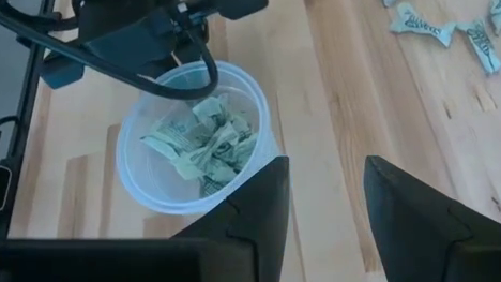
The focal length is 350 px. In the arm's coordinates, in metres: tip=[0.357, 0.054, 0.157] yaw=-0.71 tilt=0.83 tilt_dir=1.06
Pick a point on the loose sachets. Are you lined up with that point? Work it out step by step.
Loose sachets: pixel (484, 47)
Where the gripper would land if lowered straight down: (355, 232)
Gap right in the picture: about 0.117 m
Gap up in the picture: about 0.141 m
Picture right, in the arm's axes = (cos(yaw), sin(yaw)) = (cos(-0.71), sin(-0.71)) = (0.758, -0.652)
Picture up, in the arm's axes = (-sin(yaw), cos(yaw)) = (0.652, 0.758)
Move = gap right * picture right + gap up * picture up = 0.117 * (0.758, -0.652) + 0.141 * (0.652, 0.758) = (0.181, 0.031) m
Goal = tip + move = (0.357, 0.054) + (0.181, 0.031) = (0.538, 0.085) m
Distance to move = sqrt(0.181^2 + 0.031^2) = 0.184 m
Lined up (within 0.02 m)? 0.184 >= 0.02, so no
